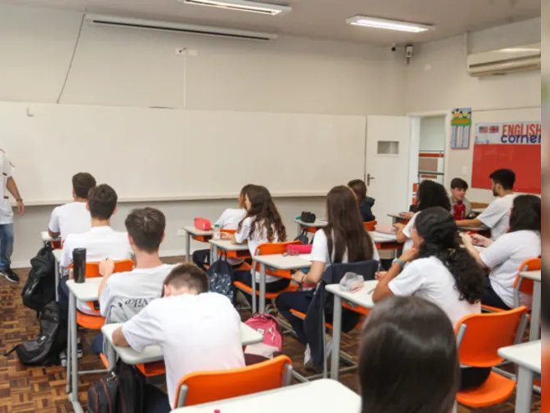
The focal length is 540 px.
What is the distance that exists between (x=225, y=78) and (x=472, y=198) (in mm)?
3597

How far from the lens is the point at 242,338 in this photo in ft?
6.69

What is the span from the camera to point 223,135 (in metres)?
6.90

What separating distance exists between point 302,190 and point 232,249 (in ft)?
12.0

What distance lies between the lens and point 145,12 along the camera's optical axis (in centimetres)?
612

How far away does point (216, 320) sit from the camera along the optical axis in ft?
5.79

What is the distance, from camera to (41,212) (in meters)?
6.01

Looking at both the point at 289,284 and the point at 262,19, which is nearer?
the point at 289,284

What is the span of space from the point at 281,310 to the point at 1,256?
342 centimetres

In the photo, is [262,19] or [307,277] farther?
[262,19]

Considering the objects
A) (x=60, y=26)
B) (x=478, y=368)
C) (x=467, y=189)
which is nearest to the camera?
(x=478, y=368)

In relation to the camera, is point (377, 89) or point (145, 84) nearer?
point (145, 84)

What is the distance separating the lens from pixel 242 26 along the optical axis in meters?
6.87

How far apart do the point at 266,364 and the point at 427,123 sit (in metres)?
8.65

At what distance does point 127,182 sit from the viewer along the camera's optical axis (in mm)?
6364

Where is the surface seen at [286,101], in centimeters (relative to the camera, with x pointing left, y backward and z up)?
(-15, -754, 146)

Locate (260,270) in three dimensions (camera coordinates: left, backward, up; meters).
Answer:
(0.10, -3.57, -0.42)

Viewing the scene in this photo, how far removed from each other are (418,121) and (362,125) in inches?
41.6

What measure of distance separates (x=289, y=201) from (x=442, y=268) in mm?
5263

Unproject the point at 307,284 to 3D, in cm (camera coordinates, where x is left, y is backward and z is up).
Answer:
(-19, -328, -47)

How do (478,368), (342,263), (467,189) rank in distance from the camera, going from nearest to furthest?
(478,368), (342,263), (467,189)

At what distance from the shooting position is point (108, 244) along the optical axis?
119 inches

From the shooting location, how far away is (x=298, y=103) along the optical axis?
7632 mm
